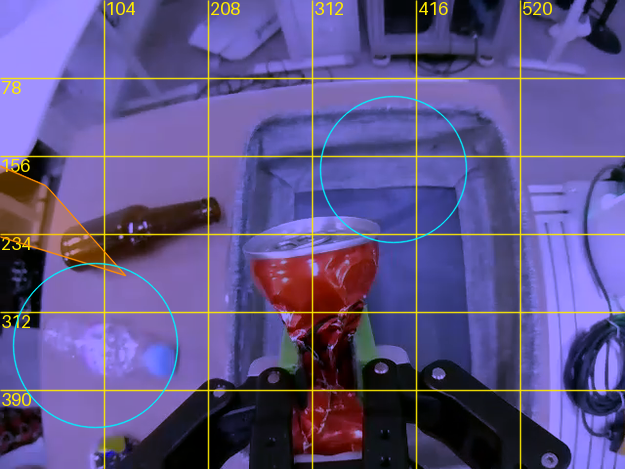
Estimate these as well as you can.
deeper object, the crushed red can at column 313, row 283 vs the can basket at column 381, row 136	can basket
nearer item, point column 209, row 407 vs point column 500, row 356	point column 209, row 407
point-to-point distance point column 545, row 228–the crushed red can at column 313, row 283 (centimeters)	46.0
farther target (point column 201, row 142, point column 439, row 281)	point column 201, row 142
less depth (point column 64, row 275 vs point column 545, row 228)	point column 64, row 275
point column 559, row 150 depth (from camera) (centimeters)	119.1
